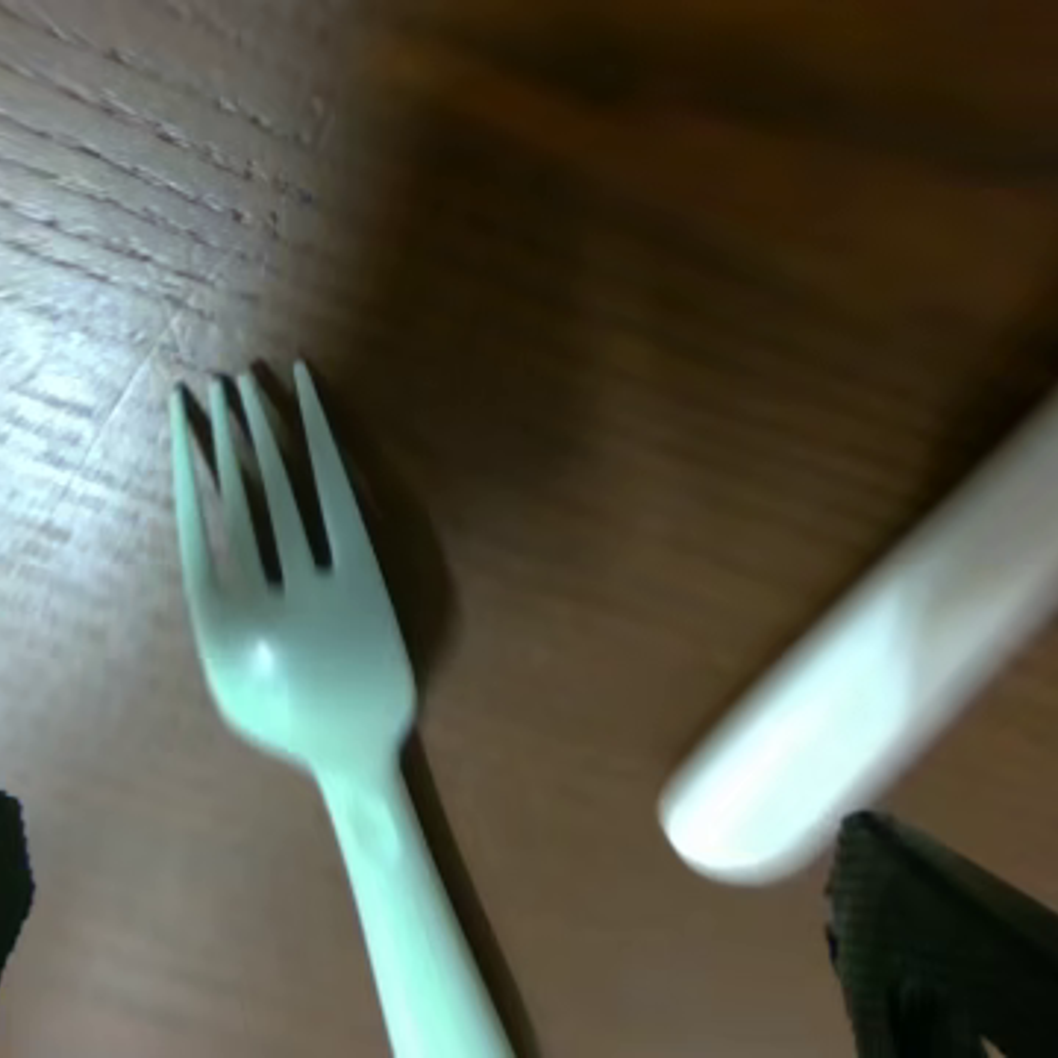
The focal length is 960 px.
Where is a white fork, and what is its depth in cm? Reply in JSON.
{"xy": [295, 636], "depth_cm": 11.3}
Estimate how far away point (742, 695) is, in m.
0.127
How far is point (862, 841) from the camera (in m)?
0.088
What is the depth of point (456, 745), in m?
0.135
